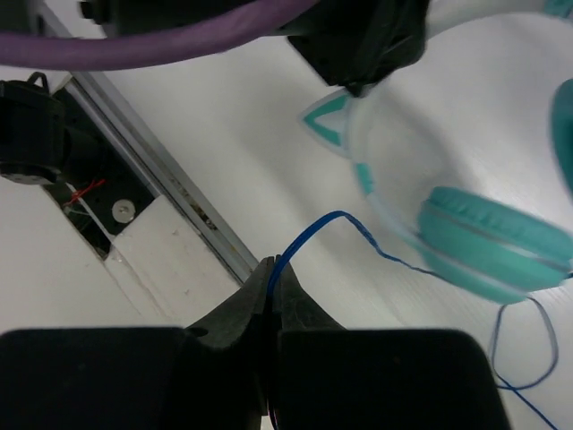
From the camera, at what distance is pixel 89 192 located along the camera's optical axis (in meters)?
0.437

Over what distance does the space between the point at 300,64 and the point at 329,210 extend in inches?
6.71

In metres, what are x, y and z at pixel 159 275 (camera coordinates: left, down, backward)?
(0.152, 0.069, -0.418)

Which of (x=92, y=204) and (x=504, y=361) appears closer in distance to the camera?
(x=504, y=361)

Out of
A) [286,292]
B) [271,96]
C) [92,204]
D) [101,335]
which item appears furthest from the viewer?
[92,204]

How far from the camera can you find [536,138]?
13.98 inches

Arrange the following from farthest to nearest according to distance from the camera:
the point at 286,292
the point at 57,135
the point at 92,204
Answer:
the point at 92,204 > the point at 57,135 > the point at 286,292

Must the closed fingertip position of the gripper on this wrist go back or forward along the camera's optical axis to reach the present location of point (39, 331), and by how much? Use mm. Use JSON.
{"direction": "back", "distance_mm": 115}

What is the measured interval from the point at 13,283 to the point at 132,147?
0.797 feet

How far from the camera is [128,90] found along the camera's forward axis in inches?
17.36

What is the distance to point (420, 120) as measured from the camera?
37.6cm

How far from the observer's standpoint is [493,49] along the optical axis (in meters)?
0.367

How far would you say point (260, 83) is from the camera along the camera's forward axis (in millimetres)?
410

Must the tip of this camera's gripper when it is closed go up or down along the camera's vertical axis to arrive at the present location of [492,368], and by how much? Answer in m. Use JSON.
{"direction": "down", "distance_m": 0.132}

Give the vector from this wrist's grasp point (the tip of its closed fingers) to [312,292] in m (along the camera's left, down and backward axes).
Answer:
(-0.031, 0.063, -0.239)

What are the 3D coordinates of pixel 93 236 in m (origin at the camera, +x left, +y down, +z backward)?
(0.248, 0.025, -0.448)

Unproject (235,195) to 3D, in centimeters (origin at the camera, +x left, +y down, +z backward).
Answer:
(6.0, -2.5, -40.9)

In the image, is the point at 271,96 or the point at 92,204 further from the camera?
the point at 92,204

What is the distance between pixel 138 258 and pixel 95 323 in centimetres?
10.3

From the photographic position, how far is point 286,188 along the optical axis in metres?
0.399

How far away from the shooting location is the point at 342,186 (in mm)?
387

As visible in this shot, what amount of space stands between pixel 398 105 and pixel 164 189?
0.940 ft

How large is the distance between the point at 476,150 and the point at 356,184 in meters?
0.128

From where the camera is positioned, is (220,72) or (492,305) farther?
(220,72)

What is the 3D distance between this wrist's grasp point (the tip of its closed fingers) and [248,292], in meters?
0.048

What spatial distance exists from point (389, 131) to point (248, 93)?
167 millimetres

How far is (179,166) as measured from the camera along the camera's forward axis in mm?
424
